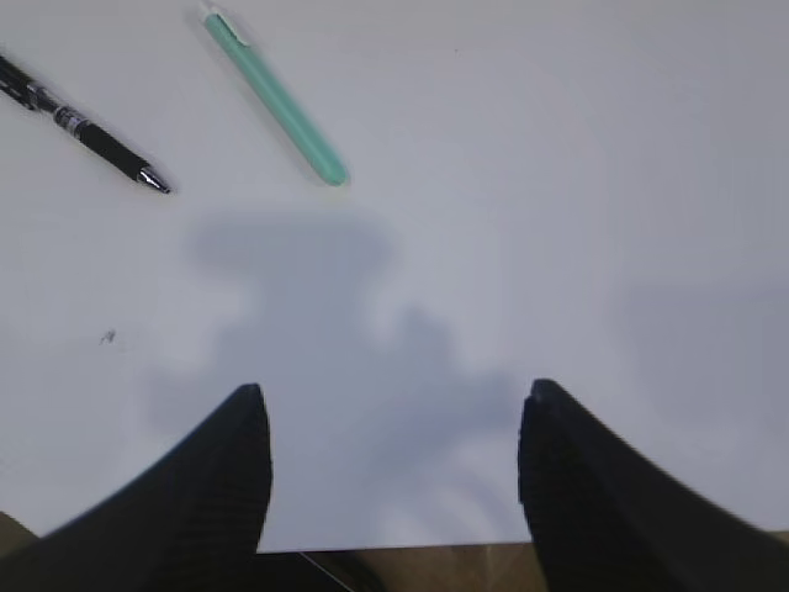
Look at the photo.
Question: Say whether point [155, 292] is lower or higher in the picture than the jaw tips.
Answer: Higher.

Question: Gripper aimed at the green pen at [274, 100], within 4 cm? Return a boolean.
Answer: False

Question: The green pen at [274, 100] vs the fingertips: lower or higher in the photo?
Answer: Higher.

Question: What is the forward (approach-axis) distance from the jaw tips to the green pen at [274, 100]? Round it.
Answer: 22 cm.

